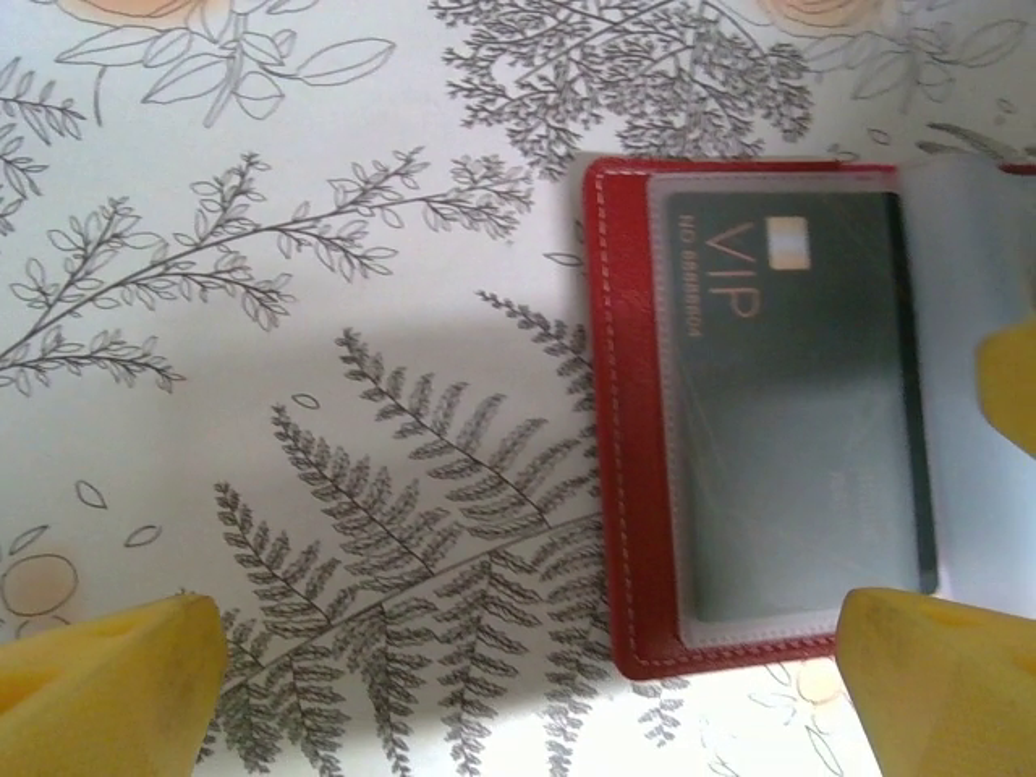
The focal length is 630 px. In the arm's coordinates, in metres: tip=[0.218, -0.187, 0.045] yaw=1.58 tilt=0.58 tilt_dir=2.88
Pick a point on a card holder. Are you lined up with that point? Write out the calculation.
Card holder: at (768, 473)
Going straight down, the gripper lands at: (507, 578)
Offset right in the image: about 0.052 m
Offset up in the image: about 0.021 m
Image right, in the arm's axes = (cos(yaw), sin(yaw)) = (cos(1.58), sin(1.58)) = (-0.009, 1.000)
Image up, in the arm's axes = (-sin(yaw), cos(yaw)) = (-1.000, -0.009)
Move = offset right * image right + offset up * image up = 0.052 * (-0.009, 1.000) + 0.021 * (-1.000, -0.009) = (-0.021, 0.052) m
New position = tip + move = (0.218, -0.187) + (-0.021, 0.052) = (0.197, -0.135) m
Length of the move = sqrt((-0.021)^2 + 0.052^2) = 0.056 m
Lined up (within 0.02 m)? 0.056 >= 0.02, so no
